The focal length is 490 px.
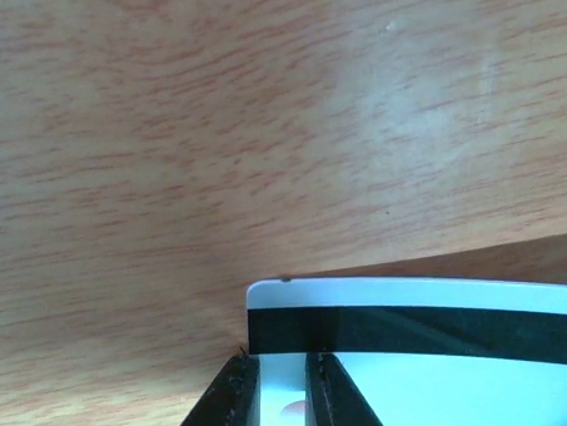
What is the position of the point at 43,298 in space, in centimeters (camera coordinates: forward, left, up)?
(7.7, 3.8, -1.4)

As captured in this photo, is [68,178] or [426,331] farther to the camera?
[426,331]

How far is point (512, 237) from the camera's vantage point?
0.09m

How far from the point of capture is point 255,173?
2.71 inches

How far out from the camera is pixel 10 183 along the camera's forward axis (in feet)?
0.21

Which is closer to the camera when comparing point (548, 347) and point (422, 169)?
point (422, 169)

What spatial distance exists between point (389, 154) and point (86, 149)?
1.62 inches

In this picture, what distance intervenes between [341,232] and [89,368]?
0.05m

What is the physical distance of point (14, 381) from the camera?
8.8 centimetres

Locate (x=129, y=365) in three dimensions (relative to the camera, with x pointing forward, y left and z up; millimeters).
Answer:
(90, 28, -28)

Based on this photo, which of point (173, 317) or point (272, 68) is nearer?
point (272, 68)

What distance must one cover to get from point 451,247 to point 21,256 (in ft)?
0.22

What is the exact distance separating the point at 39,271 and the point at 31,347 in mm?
18

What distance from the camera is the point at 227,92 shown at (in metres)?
0.06

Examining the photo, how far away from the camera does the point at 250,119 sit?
0.06 metres

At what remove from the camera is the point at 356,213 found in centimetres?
7.6

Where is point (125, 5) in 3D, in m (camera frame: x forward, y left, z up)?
(0.053, 0.017, 0.023)

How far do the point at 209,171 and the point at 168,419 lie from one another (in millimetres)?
61

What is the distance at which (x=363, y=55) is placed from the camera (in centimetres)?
6.1

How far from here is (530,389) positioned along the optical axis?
4.02 inches
